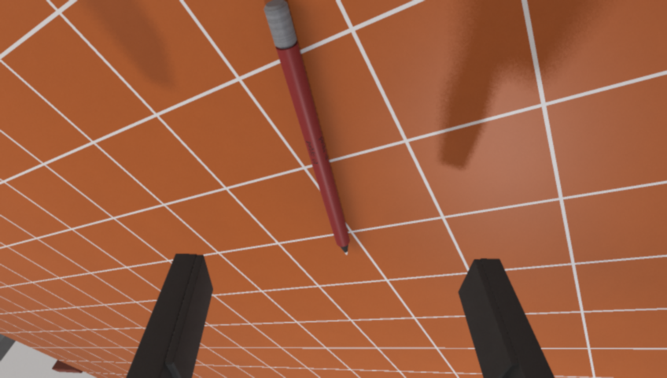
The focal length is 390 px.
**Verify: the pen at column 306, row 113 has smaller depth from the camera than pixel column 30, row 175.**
Yes.

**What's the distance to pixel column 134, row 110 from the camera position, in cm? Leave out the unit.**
17.4

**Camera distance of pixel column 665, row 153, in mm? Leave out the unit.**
137

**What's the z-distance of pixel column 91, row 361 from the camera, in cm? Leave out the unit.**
57.6

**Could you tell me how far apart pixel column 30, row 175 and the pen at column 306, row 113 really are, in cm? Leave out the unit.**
19.3

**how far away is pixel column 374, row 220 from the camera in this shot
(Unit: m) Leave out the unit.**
0.197

